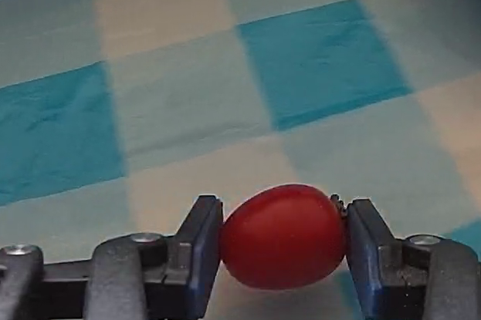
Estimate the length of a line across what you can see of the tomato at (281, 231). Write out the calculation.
Actual size ≈ 2.6 cm
Edges: (274, 188), (291, 289)
Size in the image = √((291 - 274)² + (289 - 188)²) = 102 px
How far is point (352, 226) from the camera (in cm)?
13.4
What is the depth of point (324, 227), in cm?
13.7
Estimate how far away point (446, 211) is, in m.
0.181
